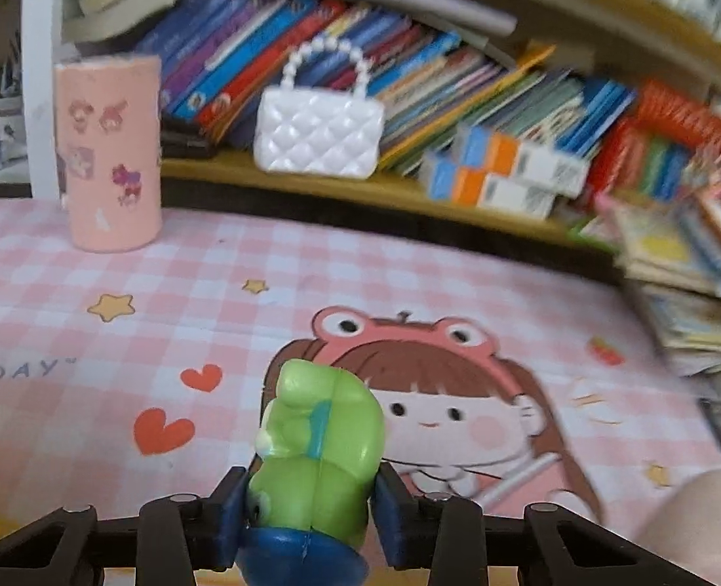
the point at [293, 109] z distance from camera = 451 millimetres
dist the point at [666, 164] to the point at [65, 503] = 776 millimetres
the point at [666, 164] distance from viewpoint = 598 millimetres
estimated depth of the point at [588, 33] = 531 millimetres
the point at [457, 417] range from camera = 294 millimetres
distance from the point at [588, 33] to the point at [630, 228] = 300 millimetres
the point at [65, 503] compared to the point at [630, 228], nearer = the point at [65, 503]
